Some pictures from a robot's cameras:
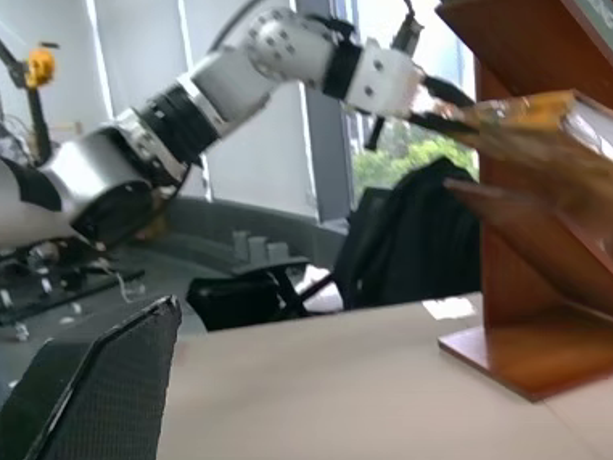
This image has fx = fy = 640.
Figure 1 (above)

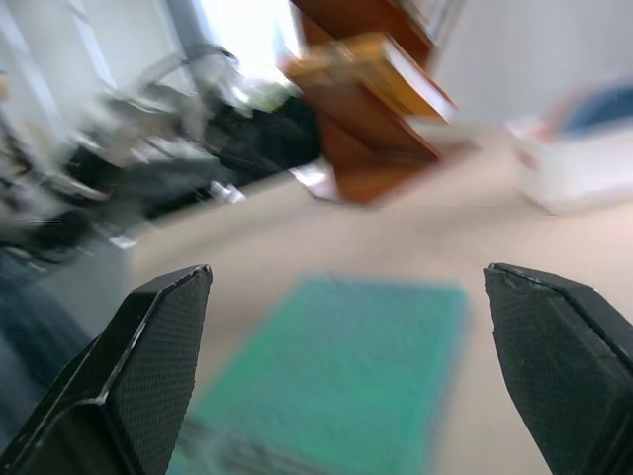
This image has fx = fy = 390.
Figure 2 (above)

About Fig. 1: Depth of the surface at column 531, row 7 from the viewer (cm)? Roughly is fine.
41 cm or so.
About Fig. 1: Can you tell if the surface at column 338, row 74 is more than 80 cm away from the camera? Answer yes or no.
no
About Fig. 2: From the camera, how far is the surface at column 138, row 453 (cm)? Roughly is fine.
Around 6 cm.
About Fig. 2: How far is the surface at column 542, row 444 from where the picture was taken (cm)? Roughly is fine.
Roughly 8 cm.
